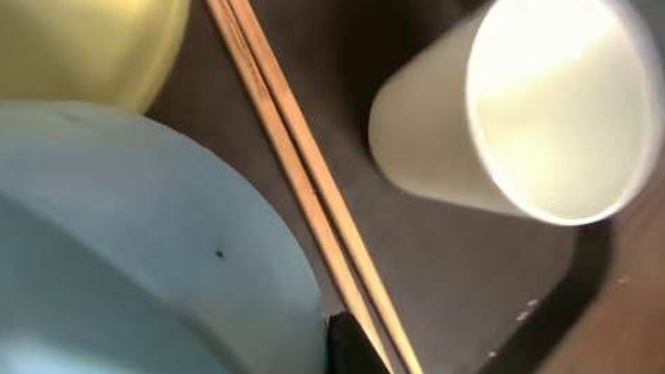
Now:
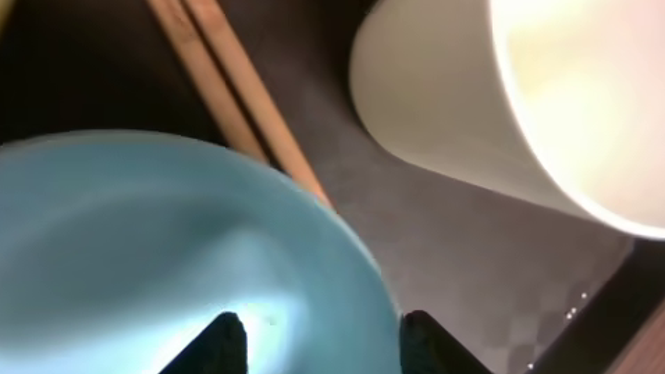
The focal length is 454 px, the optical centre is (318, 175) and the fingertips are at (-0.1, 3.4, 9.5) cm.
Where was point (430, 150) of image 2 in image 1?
[427, 178]
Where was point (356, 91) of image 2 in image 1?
[372, 139]
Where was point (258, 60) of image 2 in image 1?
[306, 114]
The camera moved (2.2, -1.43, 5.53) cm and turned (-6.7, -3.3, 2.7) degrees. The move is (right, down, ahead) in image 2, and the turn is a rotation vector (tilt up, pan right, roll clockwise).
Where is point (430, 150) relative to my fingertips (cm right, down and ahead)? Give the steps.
In image 1: (427, 178)
Lens distortion: small
Corrected for the turn = (427, 178) rotated by (6.7, 3.3, -2.7) degrees = (455, 118)
Parallax in y = 118 − 150 = -32 px
Pixels from centre = 118 − 175 = -57 px
Depth = (focal length × move down − pixels from centre × move ahead) / parallax = (454 × (-1.43) − (-57) × 5.53) / (-32) = (-649.22 − (-315.21)) / (-32) = -334.01 / (-32) = 10.4 cm
Right of the camera = (x − centre x) × depth / focal length = (430 − 318) × 10.4 / 454 = 2.6 cm
Down from the camera = (y − centre y) × depth / focal length = (150 − 175) × 10.4 / 454 = -0.6 cm
From the fingertips = (right, down, depth) − fingertips = (2.6, -0.6, 10.4) − (-0.1, 3.4, 9.5) = (2.7, -4.0, 0.9) cm
Would the fingertips close on that exact spot? no
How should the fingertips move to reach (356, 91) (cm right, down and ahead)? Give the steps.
In image 1: (372, 139)
Lens distortion: small
Corrected for the turn = (372, 139) rotated by (6.7, 3.3, -2.7) degrees = (397, 81)
Parallax in x = 397 − 356 = 41 px
Pixels from centre = 397 − 318 = 79 px
Depth = (focal length × move right − pixels from centre × move ahead) / parallax = (454 × 2.2 − 79 × 5.53) / 41 = (998.8 − 436.87) / 41 = 561.93 / 41 = 13.7 cm
Right of the camera = (x − centre x) × depth / focal length = (356 − 318) × 13.7 / 454 = 1.1 cm
Down from the camera = (y − centre y) × depth / focal length = (91 − 175) × 13.7 / 454 = -2.5 cm
From the fingertips = (right, down, depth) − fingertips = (1.1, -2.5, 13.7) − (-0.1, 3.4, 9.5) = (1.2, -5.9, 4.2) cm
Would the fingertips close on that exact spot? no
